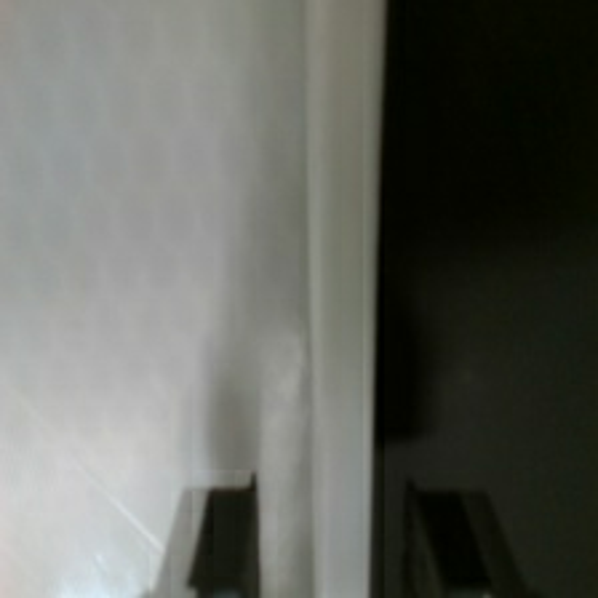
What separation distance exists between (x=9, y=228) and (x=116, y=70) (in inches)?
1.05

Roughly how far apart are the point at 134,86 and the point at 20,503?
0.193ft

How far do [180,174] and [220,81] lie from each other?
0.041 feet

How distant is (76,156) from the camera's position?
7.5cm

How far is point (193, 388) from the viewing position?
0.277 feet

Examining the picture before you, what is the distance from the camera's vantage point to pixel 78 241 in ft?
0.258

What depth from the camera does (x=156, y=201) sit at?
0.078 meters

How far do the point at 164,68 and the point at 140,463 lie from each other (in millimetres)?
43

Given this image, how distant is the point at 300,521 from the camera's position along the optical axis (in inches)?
3.36

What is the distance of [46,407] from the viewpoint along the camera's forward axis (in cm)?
8.6

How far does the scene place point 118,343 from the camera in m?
0.084

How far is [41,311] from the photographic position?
0.081 meters

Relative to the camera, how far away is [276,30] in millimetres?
70

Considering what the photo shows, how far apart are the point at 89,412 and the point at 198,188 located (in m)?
0.037

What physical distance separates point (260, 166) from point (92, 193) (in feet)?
0.104

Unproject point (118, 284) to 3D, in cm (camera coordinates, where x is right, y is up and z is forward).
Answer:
(-3.5, 0.1, 8.1)

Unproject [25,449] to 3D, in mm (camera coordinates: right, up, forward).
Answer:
(-58, -18, 89)

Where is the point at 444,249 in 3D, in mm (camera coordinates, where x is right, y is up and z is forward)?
(25, 4, 74)
